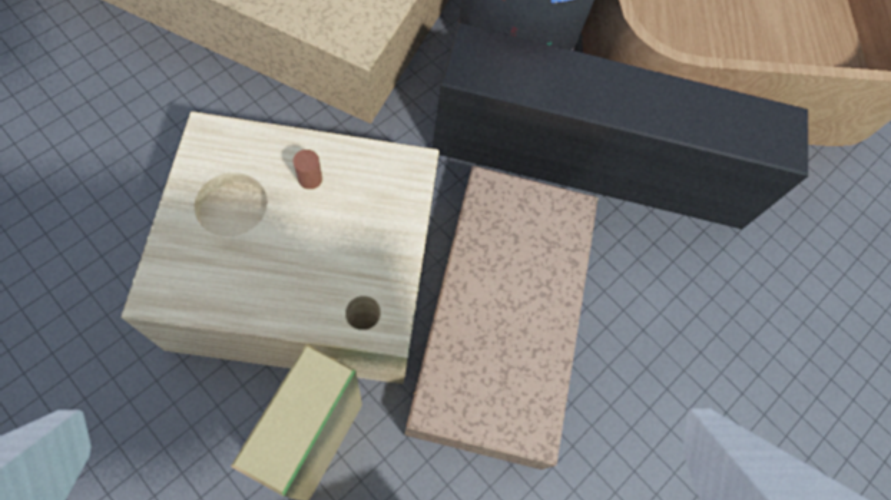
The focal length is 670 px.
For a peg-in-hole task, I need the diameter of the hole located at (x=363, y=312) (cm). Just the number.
1.1

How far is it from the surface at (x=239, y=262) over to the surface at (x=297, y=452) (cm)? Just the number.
6.8

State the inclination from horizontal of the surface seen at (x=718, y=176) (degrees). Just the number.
90

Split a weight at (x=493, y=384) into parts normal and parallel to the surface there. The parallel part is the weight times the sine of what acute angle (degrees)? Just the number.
0

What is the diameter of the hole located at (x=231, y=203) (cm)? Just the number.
2.4

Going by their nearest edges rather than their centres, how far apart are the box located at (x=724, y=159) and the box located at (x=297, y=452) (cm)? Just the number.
10.7

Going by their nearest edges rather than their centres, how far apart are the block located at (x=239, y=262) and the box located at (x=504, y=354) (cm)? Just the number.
0.5

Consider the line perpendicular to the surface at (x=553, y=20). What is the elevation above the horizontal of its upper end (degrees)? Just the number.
0

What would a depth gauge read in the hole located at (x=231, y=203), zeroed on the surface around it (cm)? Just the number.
0.8

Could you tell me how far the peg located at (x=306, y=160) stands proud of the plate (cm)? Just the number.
1.3

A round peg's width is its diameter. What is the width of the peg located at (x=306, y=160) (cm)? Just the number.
0.9

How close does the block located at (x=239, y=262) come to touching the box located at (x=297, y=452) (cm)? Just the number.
0.4

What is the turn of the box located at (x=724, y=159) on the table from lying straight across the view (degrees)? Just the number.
13

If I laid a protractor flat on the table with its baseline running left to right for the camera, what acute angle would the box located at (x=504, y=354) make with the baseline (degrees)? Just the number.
77

